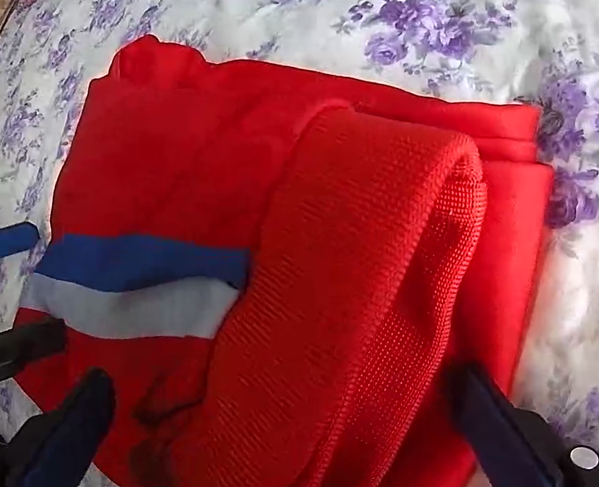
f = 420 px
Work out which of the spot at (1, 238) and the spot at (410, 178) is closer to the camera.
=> The spot at (410, 178).
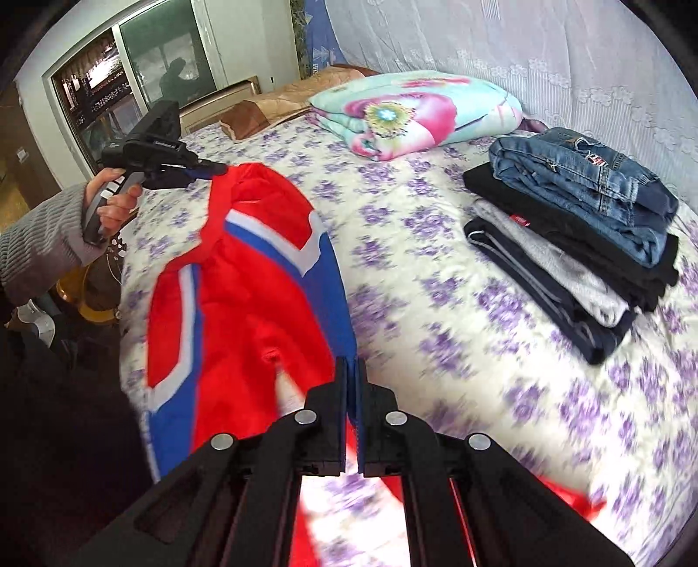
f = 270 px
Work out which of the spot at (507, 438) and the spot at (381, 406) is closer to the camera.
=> The spot at (381, 406).
